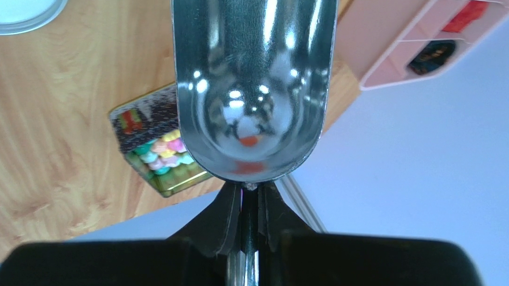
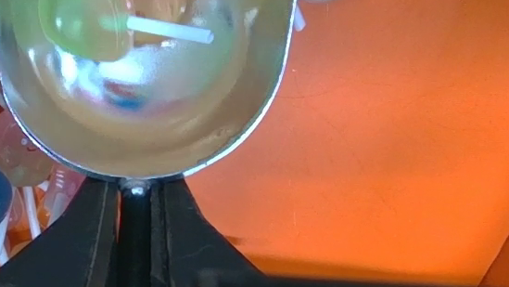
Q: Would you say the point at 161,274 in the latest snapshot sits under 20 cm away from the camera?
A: yep
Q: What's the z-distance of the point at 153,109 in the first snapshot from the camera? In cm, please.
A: 31.2 cm
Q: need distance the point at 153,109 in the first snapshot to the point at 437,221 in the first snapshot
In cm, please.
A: 54.0 cm
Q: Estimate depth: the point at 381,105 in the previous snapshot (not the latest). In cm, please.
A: 60.4 cm
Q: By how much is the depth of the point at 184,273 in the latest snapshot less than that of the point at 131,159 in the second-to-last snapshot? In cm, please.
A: 27.1 cm
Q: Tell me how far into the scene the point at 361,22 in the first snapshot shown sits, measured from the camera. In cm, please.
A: 35.1 cm
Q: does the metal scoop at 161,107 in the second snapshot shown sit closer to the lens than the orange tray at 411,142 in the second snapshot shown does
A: yep
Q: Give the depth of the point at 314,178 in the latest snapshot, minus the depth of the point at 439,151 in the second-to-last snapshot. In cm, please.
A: -34.1 cm
